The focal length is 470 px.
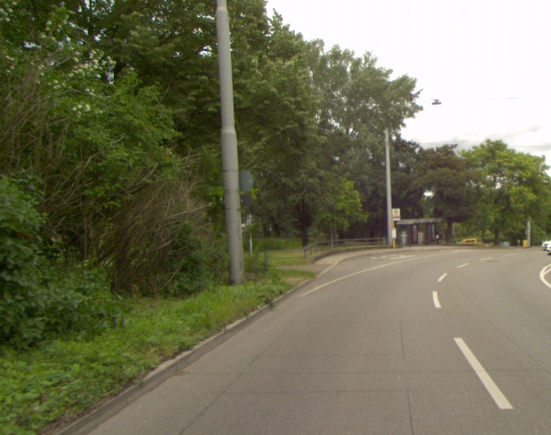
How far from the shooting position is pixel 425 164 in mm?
48170

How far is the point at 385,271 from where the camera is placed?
2042 cm

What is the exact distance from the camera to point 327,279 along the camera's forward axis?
17.7m

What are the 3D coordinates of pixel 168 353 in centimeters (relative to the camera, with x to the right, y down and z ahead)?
(-126, 176, 640)

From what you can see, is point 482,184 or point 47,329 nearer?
point 47,329

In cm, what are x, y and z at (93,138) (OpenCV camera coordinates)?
(-285, -129, 888)

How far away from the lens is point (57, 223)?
295 inches

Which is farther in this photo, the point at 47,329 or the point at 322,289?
the point at 322,289

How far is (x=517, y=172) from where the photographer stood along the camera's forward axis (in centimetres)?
4406

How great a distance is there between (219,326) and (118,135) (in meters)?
3.98

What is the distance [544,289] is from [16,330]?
13304 mm

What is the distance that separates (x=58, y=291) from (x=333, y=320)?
4.77 meters

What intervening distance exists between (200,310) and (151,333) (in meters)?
1.29

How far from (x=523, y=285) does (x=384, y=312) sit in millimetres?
7302

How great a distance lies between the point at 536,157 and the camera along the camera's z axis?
4545 centimetres

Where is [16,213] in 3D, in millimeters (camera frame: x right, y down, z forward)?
(-2416, -21, 5363)

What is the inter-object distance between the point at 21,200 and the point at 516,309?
9318 millimetres

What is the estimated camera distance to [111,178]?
8917 millimetres

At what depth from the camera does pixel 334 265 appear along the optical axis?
2459 centimetres

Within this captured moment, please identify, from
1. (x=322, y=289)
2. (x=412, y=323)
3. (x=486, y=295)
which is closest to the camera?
(x=412, y=323)

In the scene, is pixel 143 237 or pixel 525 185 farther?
pixel 525 185

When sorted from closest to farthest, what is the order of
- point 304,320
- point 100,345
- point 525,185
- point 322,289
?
point 100,345
point 304,320
point 322,289
point 525,185

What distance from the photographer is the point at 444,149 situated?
46.9 m
